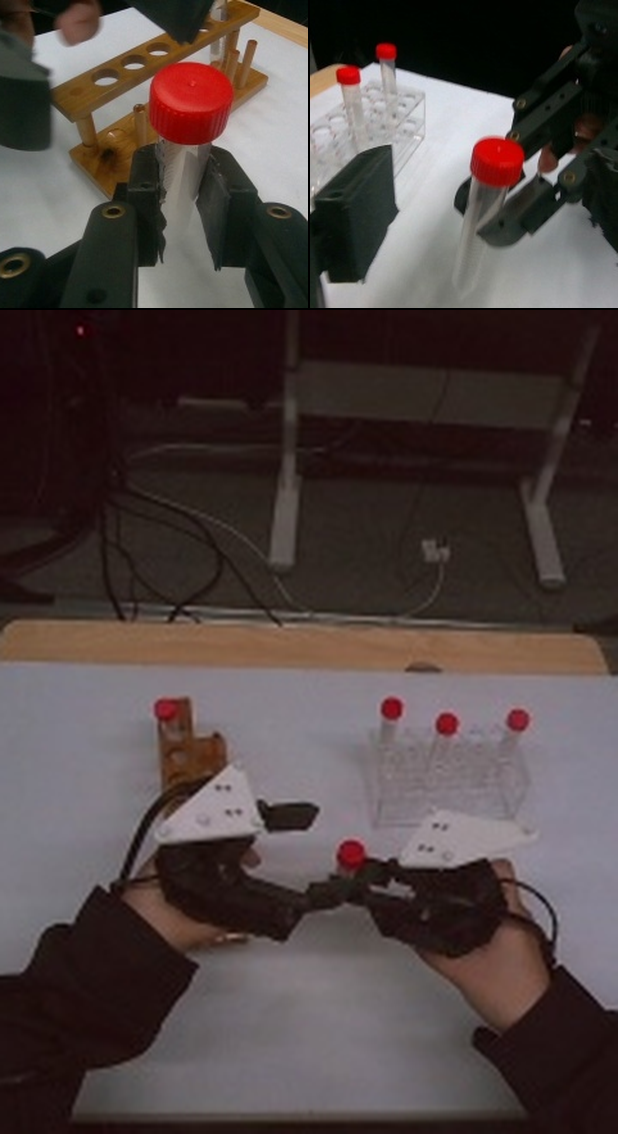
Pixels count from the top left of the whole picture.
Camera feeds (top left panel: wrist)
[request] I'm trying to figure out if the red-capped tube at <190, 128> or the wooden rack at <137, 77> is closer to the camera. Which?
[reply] the red-capped tube
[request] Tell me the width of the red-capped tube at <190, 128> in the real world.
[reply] around 1.7 cm
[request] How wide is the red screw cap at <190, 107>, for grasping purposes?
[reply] around 1.7 cm
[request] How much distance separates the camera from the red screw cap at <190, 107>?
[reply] around 5.3 cm
